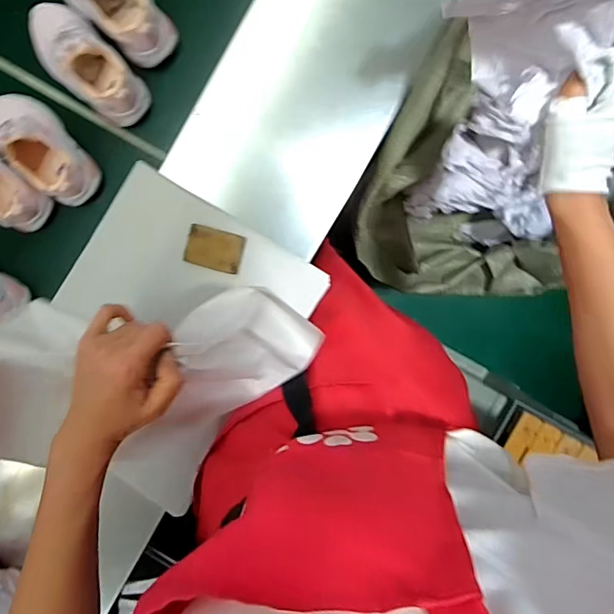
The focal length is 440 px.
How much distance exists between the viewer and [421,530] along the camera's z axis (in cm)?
26.6

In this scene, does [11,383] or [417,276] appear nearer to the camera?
[11,383]

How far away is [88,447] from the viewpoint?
36.2 centimetres

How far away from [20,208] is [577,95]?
61.1 centimetres

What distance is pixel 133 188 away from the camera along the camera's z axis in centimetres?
55.1

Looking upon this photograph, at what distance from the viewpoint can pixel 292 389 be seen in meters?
0.47

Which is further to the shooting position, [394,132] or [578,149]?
[394,132]

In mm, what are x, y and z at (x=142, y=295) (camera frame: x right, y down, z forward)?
(-216, -18, 557)

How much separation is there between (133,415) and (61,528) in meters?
0.11

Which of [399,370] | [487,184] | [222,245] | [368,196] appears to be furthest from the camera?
[487,184]

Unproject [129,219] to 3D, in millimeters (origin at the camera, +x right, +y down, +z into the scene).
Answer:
(-239, -118, 553)

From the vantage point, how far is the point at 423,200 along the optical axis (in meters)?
0.72

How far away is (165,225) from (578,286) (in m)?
0.44

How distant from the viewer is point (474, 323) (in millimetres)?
1413

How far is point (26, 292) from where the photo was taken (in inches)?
22.97

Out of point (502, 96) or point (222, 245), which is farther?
point (222, 245)

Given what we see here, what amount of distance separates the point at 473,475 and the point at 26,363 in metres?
0.36

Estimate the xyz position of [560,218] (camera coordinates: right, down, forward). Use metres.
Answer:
(0.221, -0.086, 0.433)

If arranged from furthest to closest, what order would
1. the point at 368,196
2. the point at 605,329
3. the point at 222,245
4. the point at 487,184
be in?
the point at 487,184 > the point at 368,196 > the point at 222,245 > the point at 605,329

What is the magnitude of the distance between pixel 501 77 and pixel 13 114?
0.59 meters

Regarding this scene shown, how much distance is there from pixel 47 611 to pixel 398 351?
37.7 cm

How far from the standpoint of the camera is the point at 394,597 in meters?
0.23

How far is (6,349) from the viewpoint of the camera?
1.168 feet
